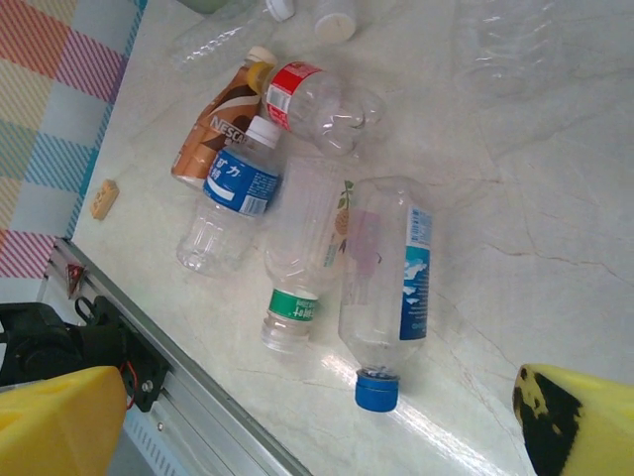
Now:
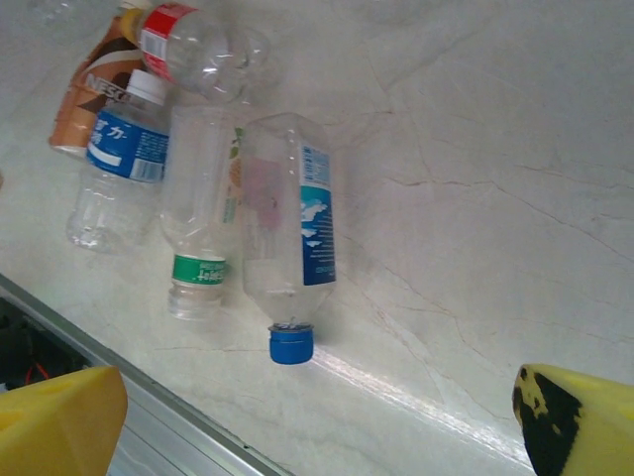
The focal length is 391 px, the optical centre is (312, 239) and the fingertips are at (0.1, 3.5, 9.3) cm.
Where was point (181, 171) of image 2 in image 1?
[291, 215]
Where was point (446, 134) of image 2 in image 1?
[555, 210]
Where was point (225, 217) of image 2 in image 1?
[326, 261]
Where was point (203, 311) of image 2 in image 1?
[293, 345]
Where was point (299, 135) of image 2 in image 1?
[410, 198]
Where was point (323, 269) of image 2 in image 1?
[418, 325]
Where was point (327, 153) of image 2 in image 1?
[431, 214]
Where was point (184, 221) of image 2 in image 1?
[288, 261]
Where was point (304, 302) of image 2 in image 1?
[395, 355]
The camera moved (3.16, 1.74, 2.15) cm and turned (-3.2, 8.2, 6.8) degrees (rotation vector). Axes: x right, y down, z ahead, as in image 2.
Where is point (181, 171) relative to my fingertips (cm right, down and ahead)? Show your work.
Same point in image 1: (291, 215)
Lens distortion: small
Without the rotation = (291, 215) rotated by (3.2, -8.2, -6.8) degrees = (230, 198)
Disparity in x = 230 - 181 = 49 px
Pixels from centre = 230 - 312 = -82 px
Depth = (focal length · move right - pixels from centre · move ahead) / disparity = (391 · 3.16 - (-82) · 2.15) / 49 = (1235.56 - (-176.3)) / 49 = 1411.86 / 49 = 28.8 cm
Right of the camera = (x - centre x) · depth / focal length = (181 - 312) · 28.8 / 391 = -9.6 cm
Down from the camera = (y - centre y) · depth / focal length = (171 - 239) · 28.8 / 391 = -5.0 cm
From the fingertips = (right, down, depth) - fingertips = (-9.6, -5.0, 28.8) - (0.1, 3.5, 9.3) = (-9.7, -8.5, 19.5) cm
Is that point where the fingertips would close? no
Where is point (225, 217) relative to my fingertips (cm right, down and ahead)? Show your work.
Same point in image 1: (326, 261)
Lens distortion: small
Without the rotation = (326, 261) rotated by (3.2, -8.2, -6.8) degrees = (271, 241)
Disparity in x = 271 - 225 = 46 px
Pixels from centre = 271 - 312 = -41 px
Depth = (focal length · move right - pixels from centre · move ahead) / disparity = (391 · 3.16 - (-41) · 2.15) / 46 = (1235.56 - (-88.15)) / 46 = 1323.71 / 46 = 28.8 cm
Right of the camera = (x - centre x) · depth / focal length = (225 - 312) · 28.8 / 391 = -6.4 cm
Down from the camera = (y - centre y) · depth / focal length = (217 - 239) · 28.8 / 391 = -1.6 cm
From the fingertips = (right, down, depth) - fingertips = (-6.4, -1.6, 28.8) - (0.1, 3.5, 9.3) = (-6.5, -5.1, 19.5) cm
Is that point where the fingertips would close? no
